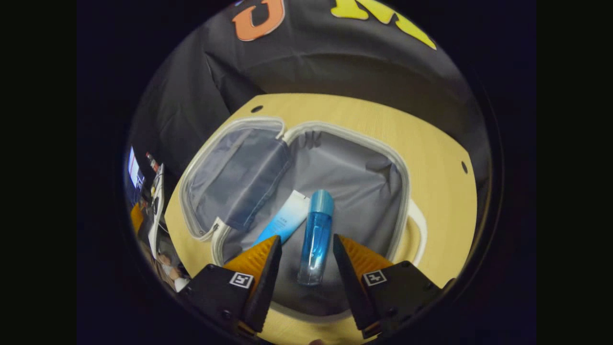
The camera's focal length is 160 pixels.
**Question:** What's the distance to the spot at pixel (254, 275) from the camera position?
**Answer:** 3.1 inches

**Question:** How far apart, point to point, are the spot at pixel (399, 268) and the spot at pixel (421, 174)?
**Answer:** 12.1 inches

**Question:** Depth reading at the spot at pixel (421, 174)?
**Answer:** 11.0 inches

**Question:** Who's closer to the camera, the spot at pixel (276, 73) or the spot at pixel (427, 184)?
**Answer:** the spot at pixel (427, 184)

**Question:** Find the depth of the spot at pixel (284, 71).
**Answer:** 15.5 inches

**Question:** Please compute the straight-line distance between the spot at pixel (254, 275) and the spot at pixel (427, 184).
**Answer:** 14.1 inches

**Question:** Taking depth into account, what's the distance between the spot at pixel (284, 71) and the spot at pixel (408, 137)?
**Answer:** 18.0 inches

